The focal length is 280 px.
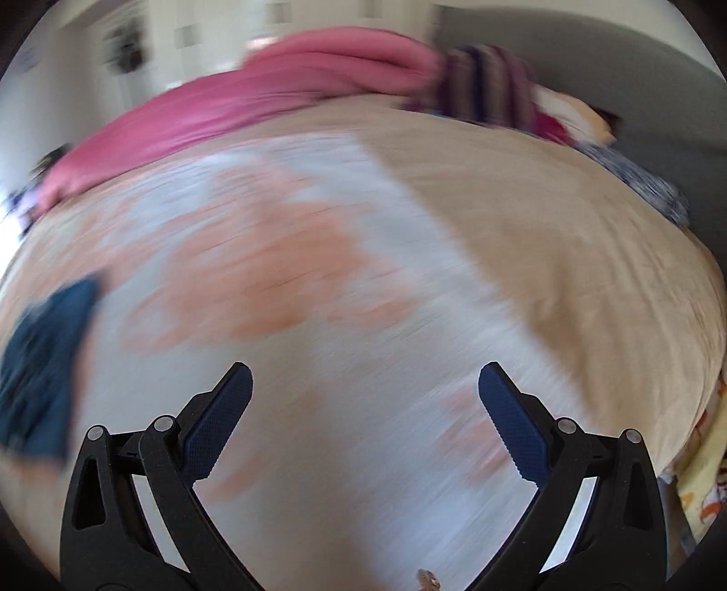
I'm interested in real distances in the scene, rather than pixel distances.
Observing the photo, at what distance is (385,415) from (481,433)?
57 millimetres

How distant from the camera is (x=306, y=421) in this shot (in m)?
0.141

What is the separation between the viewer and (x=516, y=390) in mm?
81

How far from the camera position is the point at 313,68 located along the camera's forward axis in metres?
0.720

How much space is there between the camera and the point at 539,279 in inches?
8.47

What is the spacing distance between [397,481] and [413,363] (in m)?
0.073

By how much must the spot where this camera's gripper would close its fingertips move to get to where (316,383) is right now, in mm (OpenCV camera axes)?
(-28, 18, 29)

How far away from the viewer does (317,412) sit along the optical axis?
0.145m

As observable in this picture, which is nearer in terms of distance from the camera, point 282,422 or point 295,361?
point 282,422

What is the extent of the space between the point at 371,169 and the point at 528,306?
0.259 m

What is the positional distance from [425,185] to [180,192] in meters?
0.370

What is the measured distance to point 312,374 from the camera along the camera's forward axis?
0.162 metres

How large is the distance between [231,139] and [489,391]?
69.6 centimetres

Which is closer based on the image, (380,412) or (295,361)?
(380,412)

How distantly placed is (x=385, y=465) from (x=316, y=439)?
1.55 inches

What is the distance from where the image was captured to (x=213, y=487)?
0.360 ft

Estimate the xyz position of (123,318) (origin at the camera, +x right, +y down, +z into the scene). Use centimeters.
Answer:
(-23.0, 2.7, 19.5)

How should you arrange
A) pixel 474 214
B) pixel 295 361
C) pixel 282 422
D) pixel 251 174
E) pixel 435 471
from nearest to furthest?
1. pixel 435 471
2. pixel 282 422
3. pixel 295 361
4. pixel 474 214
5. pixel 251 174

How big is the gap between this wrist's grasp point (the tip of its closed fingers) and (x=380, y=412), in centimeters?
3.5

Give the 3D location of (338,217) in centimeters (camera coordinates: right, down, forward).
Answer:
(-2.3, -6.7, 25.3)

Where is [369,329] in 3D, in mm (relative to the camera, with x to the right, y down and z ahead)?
(4, 26, 185)

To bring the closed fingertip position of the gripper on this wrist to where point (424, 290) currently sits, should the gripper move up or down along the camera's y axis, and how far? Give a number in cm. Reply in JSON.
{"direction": "up", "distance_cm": 3.6}

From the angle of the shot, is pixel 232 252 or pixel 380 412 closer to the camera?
pixel 380 412

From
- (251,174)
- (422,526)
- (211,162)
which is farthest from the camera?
(211,162)

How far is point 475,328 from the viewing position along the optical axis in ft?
0.590

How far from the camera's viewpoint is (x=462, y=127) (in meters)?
0.557

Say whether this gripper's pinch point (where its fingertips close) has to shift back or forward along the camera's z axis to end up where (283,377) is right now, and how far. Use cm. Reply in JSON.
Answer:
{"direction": "forward", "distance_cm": 3.2}
